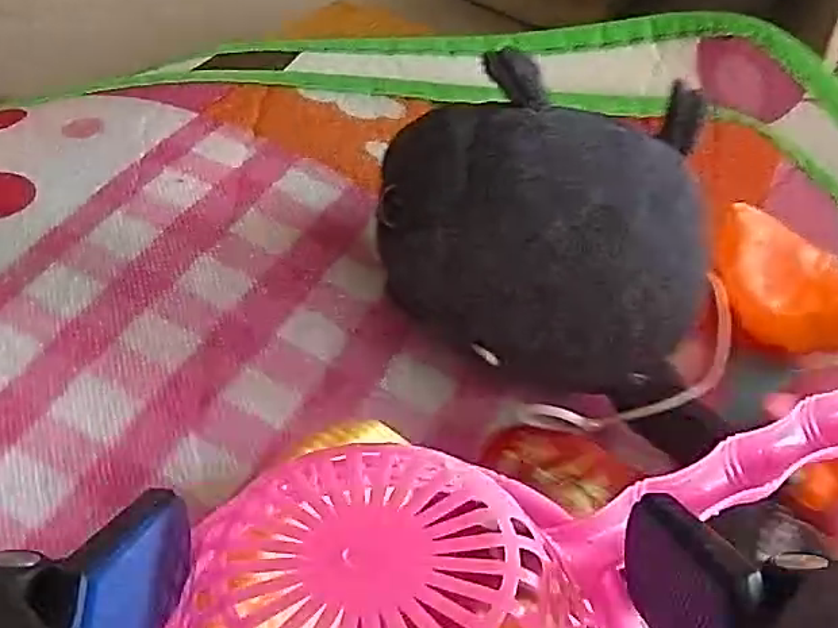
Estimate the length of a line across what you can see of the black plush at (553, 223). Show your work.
Real size ≈ 8.4 cm
Edge pixels: (382, 189), (708, 255)
Size in the image = √((708 - 382)² + (255 - 189)²) = 333 px
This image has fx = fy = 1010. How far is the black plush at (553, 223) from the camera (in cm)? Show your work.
Depth = focal length · real size / size in the image = 1010 · 8.4 / 333 = 25.5 cm
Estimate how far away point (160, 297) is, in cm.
26.6
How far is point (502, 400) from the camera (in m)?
0.265
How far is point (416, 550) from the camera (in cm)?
13.1
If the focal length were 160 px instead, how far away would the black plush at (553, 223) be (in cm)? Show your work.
Depth = focal length · real size / size in the image = 160 · 8.4 / 333 = 4.0 cm
